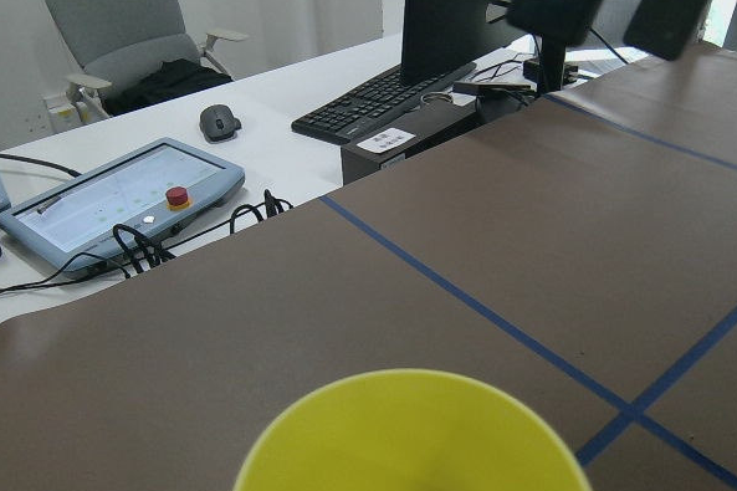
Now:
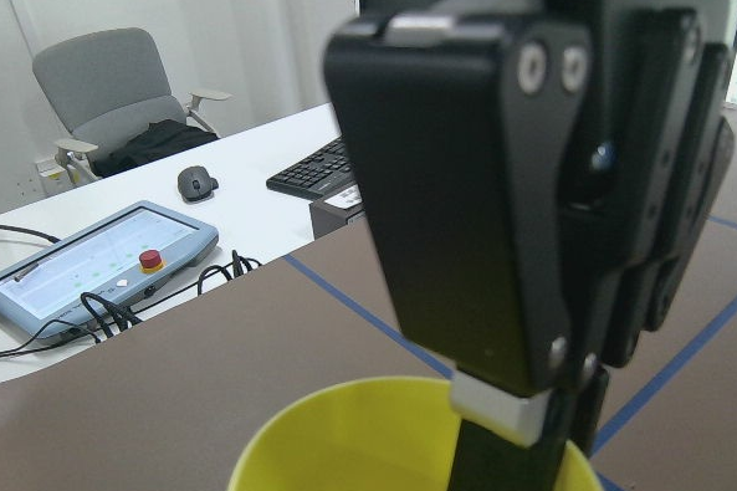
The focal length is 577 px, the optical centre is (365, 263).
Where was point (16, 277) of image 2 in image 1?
[39, 209]
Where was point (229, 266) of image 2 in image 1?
[260, 206]
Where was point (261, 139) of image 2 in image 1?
[284, 80]
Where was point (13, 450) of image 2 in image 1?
[51, 379]
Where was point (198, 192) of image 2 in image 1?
[221, 131]
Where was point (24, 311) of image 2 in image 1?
[48, 243]
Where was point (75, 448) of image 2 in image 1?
[115, 379]
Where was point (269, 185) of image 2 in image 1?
[294, 128]
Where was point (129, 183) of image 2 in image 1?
[149, 120]
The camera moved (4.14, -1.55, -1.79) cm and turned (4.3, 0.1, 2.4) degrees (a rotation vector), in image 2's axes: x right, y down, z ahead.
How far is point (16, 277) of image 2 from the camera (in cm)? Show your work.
Same point in image 1: (39, 209)
Lens distortion: small
Corrected for the turn = (39, 209) rotated by (-4.3, -0.1, -2.4) degrees = (38, 266)
Disparity in x = 38 - 16 = 22 px
Pixels from centre = 38 - 365 = -327 px
Depth = (focal length × move right - pixels from centre × move ahead) / disparity = (577 × 4.14 - (-327) × (-1.79)) / 22 = (2388.78 - 585.33) / 22 = 1803.45 / 22 = 82.0 cm
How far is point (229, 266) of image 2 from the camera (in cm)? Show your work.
Same point in image 1: (260, 206)
Lens distortion: small
Corrected for the turn = (260, 206) rotated by (-4.3, -0.1, -2.4) degrees = (258, 254)
Disparity in x = 258 - 229 = 29 px
Pixels from centre = 258 - 365 = -107 px
Depth = (focal length × move right - pixels from centre × move ahead) / disparity = (577 × 4.14 - (-107) × (-1.79)) / 29 = (2388.78 - 191.53) / 29 = 2197.25 / 29 = 75.8 cm
